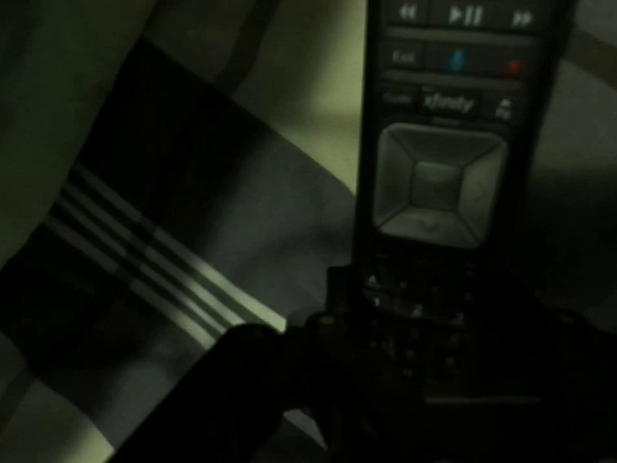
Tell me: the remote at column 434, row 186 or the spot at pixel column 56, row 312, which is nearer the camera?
the remote at column 434, row 186

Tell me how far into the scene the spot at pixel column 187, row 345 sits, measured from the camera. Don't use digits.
eight inches

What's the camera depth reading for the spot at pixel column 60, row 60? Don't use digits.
six inches

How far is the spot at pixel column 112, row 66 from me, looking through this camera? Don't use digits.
seven inches

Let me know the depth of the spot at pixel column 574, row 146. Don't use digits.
six inches

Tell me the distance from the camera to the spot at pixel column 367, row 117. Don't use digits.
five inches

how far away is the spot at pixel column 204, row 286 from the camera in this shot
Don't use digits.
eight inches

